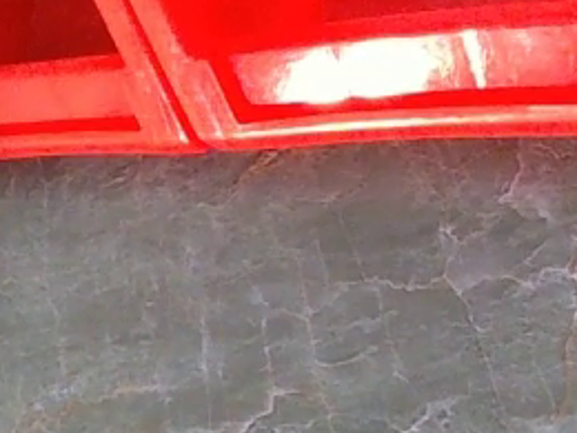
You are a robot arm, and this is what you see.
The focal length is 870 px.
more distant of point (504, 121) / point (196, 105)	point (196, 105)
depth reading for point (138, 192)	0.275 metres
depth reading for point (418, 387)	0.209 metres
point (196, 105) ↔ point (331, 338) distance	0.068 metres
point (420, 358) camera range	0.210 metres
